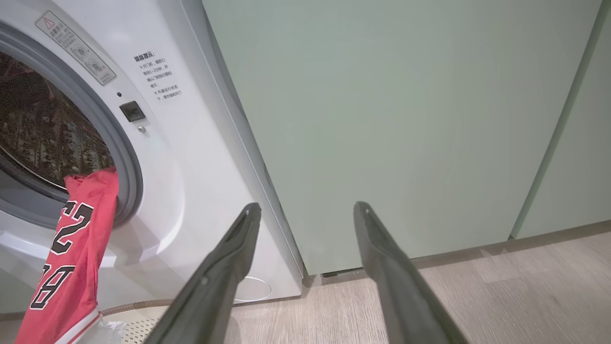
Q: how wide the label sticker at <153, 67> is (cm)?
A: roughly 3.0 cm
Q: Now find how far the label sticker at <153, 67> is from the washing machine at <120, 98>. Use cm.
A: roughly 7.8 cm
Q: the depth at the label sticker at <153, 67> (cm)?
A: roughly 24.2 cm
